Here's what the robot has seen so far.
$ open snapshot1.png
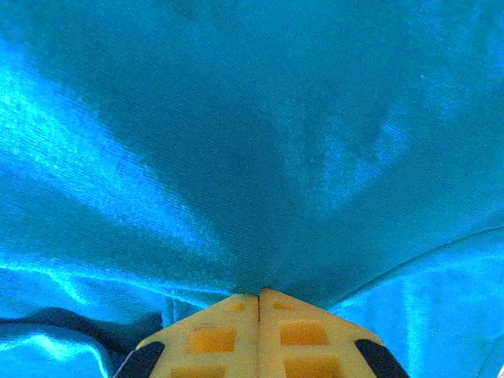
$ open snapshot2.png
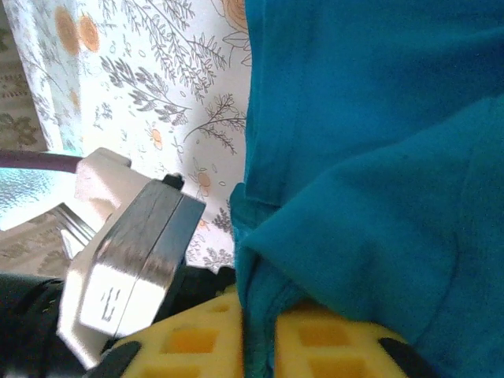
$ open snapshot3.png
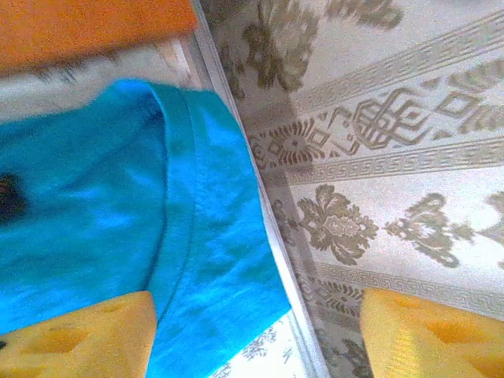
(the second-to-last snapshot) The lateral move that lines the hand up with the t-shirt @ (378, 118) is 4.8 cm right.
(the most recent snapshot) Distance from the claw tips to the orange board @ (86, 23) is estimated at 15.2 cm.
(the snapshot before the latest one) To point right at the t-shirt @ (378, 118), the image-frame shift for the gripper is up.
